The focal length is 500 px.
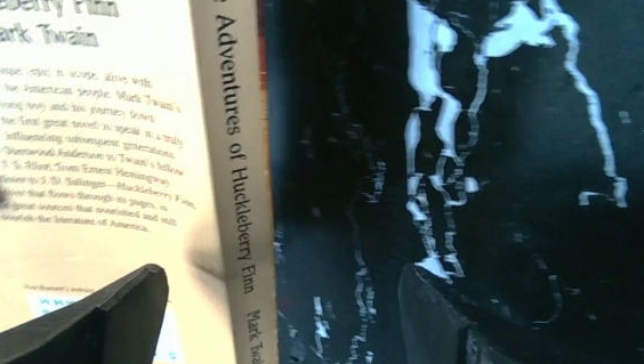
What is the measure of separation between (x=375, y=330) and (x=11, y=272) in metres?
0.147

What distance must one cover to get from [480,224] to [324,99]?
0.275 ft

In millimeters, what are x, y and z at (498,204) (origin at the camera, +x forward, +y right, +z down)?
(142, 50, 7)

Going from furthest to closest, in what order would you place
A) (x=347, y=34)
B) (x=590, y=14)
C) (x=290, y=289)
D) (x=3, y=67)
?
(x=290, y=289)
(x=347, y=34)
(x=3, y=67)
(x=590, y=14)

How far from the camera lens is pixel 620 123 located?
109 mm

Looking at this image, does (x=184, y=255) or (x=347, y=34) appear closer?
(x=184, y=255)

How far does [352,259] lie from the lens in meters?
0.219

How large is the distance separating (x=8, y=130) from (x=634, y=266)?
169 mm

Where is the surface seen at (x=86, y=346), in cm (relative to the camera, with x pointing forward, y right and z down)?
(9.1, -4.5, 3.1)

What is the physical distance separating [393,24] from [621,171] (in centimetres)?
8.0

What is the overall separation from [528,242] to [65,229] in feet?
0.469

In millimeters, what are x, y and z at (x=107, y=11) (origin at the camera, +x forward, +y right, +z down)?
(123, -53, -42)

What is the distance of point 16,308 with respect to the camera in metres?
0.177

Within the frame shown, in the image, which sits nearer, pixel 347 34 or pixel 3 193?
pixel 3 193

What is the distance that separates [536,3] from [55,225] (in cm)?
15.3

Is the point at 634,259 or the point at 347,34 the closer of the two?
the point at 634,259

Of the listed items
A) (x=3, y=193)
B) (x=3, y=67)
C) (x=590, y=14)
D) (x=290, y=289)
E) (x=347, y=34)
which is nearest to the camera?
(x=590, y=14)

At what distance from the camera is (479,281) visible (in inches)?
6.16

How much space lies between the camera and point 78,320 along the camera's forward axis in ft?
0.302

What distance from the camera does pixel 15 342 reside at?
82mm

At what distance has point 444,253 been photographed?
0.548 ft

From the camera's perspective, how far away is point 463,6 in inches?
5.32

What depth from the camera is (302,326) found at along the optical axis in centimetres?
29.1
